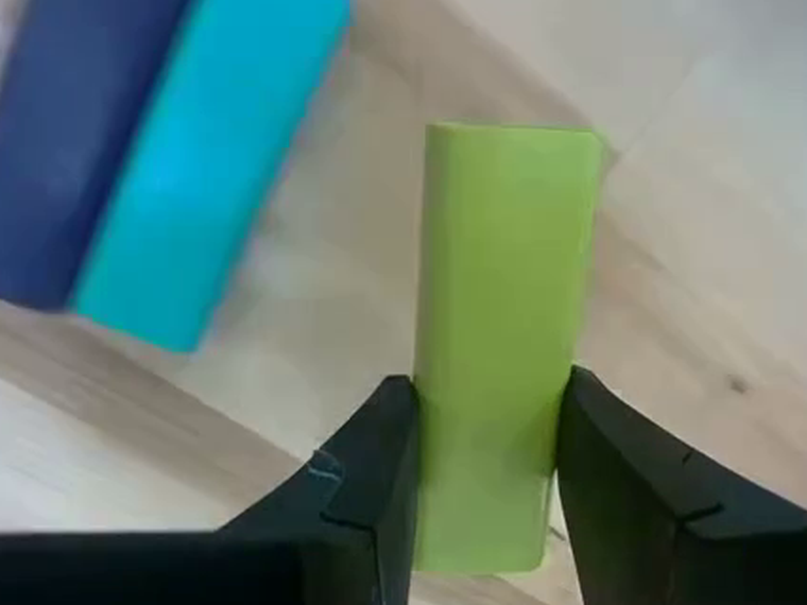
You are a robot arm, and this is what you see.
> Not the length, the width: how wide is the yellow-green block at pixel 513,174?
About 24 mm across.
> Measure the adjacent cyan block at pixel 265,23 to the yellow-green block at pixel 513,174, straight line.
It's about 60 mm.
